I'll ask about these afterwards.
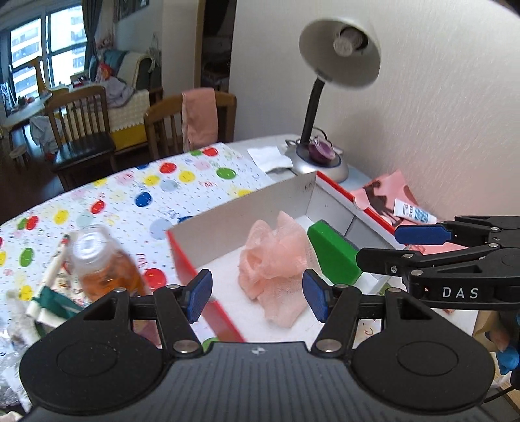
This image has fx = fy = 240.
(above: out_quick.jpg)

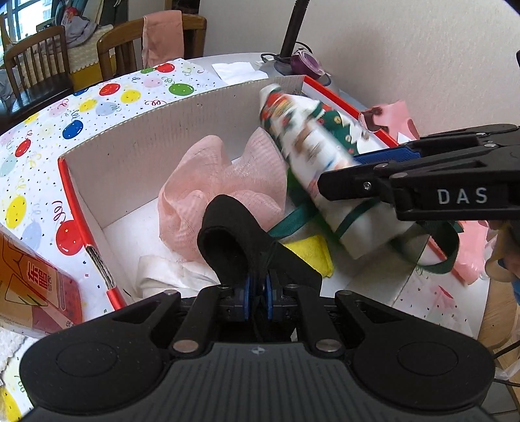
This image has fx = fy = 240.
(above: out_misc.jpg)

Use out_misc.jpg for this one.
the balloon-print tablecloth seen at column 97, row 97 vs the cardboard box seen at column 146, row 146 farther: The balloon-print tablecloth
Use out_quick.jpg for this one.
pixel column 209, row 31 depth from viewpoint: 137.4 in
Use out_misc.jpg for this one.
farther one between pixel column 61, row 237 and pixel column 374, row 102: Pixel column 374, row 102
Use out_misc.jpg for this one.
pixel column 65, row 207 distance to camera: 8.7 in
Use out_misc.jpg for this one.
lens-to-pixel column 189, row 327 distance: 2.7 in
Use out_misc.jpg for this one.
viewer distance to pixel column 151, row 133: 7.3 in
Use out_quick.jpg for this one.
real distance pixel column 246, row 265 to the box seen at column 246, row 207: 3.7 in
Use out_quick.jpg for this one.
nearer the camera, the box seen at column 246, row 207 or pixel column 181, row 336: Pixel column 181, row 336
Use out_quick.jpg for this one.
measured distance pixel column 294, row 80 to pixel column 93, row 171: 59.0 in
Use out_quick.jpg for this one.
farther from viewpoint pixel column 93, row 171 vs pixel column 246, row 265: Pixel column 93, row 171
